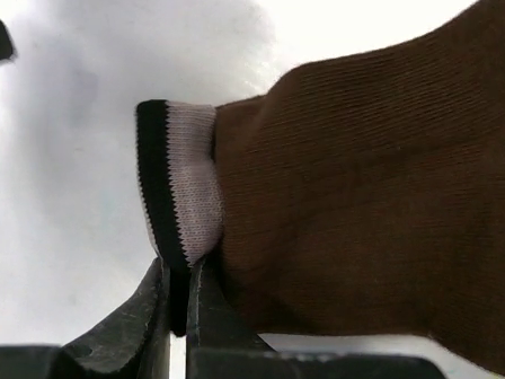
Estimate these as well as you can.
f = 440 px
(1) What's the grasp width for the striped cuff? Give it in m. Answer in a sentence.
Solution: To grasp the striped cuff, the gripper must open about 0.024 metres.
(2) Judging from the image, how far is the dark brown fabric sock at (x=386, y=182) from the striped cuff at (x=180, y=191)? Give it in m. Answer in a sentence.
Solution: distance from the dark brown fabric sock at (x=386, y=182) to the striped cuff at (x=180, y=191) is roughly 0.057 metres
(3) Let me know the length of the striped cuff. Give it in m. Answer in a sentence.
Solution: The physical length of the striped cuff comes to roughly 0.051 metres.
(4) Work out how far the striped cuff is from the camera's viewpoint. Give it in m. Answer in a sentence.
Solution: The depth at the striped cuff is 0.133 metres.
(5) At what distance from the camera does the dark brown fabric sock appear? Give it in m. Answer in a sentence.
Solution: The distance between the camera and the dark brown fabric sock comes out to 0.118 metres.
